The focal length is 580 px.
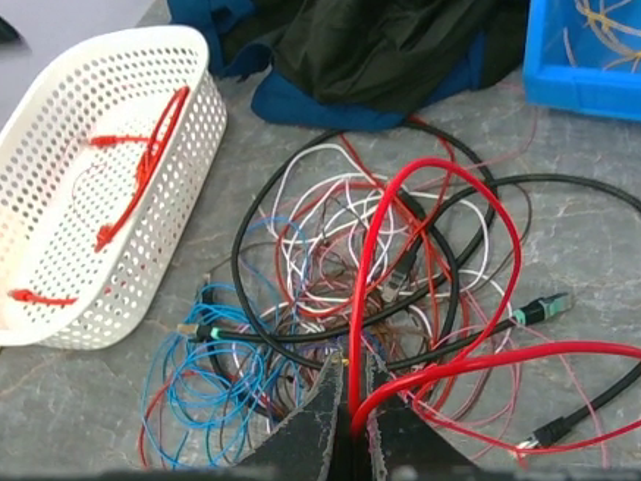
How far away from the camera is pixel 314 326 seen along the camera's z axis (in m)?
0.460

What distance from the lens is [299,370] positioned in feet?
1.454

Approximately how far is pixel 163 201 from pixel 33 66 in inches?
16.66

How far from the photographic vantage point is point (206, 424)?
0.459 m

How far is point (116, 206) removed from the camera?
2.100 feet

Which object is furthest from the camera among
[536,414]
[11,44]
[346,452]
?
[11,44]

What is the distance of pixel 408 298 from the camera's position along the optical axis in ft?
1.420

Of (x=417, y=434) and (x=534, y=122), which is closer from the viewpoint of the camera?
(x=417, y=434)

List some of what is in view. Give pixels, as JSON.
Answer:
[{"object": "red cable", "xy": [503, 214]}]

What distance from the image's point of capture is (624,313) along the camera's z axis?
14.84 inches

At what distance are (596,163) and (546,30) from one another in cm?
11.0

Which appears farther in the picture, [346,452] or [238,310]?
[238,310]

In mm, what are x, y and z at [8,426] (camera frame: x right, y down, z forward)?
(-293, 175, 544)

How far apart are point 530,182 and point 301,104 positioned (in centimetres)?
22.6

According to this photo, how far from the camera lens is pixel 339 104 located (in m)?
0.505

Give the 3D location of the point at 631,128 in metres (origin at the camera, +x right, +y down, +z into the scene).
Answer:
(0.251, -0.091, 0.450)

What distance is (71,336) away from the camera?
1.613 feet

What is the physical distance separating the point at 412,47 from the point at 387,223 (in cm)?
14.2
